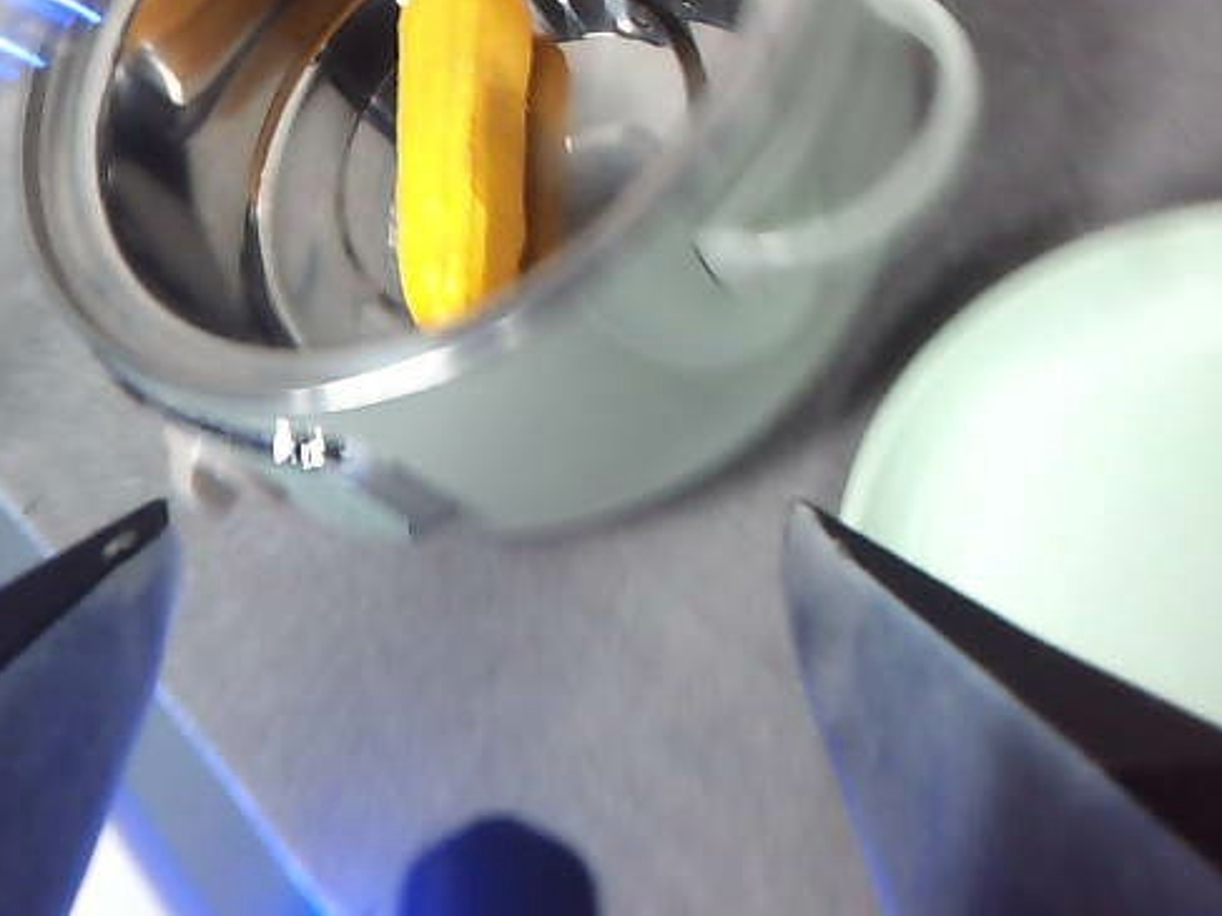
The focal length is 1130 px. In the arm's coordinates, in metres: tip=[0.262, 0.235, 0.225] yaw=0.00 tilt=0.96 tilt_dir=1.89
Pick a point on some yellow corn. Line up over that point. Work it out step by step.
Yellow corn: pixel (465, 136)
Spot straight below the gripper: (788, 775)
Gap right in the picture ≈ -0.056 m
Gap up in the picture ≈ 0.162 m
Picture right, in the arm's axes = (cos(yaw), sin(yaw)) = (cos(0.00), sin(0.00)) = (1.000, 0.000)
Picture up, in the arm's axes = (-sin(yaw), cos(yaw)) = (0.000, 1.000)
Move = gap right × picture right + gap up × picture up = -0.056 × (1.000, 0.000) + 0.162 × (0.000, 1.000) = (-0.056, 0.162) m
Goal = tip + move = (0.262, 0.235) + (-0.056, 0.162) = (0.206, 0.397) m
Length of the move = √((-0.056)² + 0.162²) = 0.171 m
Lined up before the move (within 0.02 m)? 0.171 ≥ 0.02, so no
